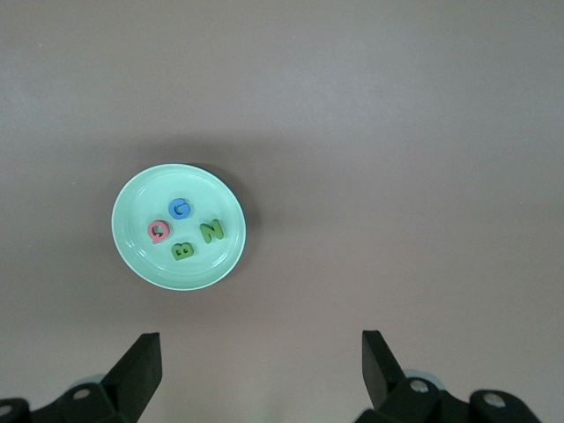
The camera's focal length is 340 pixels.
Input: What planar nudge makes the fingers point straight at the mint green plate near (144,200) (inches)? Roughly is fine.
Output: 8in left; 1in up.
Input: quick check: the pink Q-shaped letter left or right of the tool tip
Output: Left.
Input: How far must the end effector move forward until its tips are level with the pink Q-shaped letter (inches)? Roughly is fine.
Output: 14in.
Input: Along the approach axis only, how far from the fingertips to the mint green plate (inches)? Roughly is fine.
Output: 14in.
